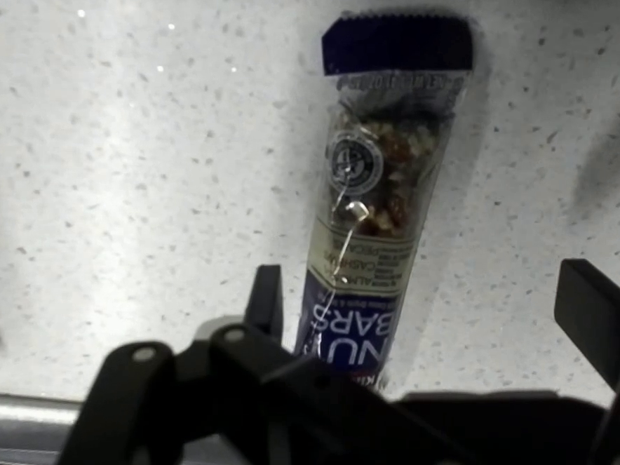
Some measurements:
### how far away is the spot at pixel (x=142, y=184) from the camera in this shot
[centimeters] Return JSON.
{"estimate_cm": 17.7}

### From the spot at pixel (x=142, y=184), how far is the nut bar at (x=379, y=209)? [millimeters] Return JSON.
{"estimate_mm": 81}

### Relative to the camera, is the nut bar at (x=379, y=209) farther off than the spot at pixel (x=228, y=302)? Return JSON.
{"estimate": false}

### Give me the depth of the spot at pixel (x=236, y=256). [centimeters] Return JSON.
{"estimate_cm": 19.1}

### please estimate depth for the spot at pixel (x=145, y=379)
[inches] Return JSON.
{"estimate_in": 3.9}

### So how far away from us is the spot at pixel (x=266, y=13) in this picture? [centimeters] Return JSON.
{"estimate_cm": 15.0}

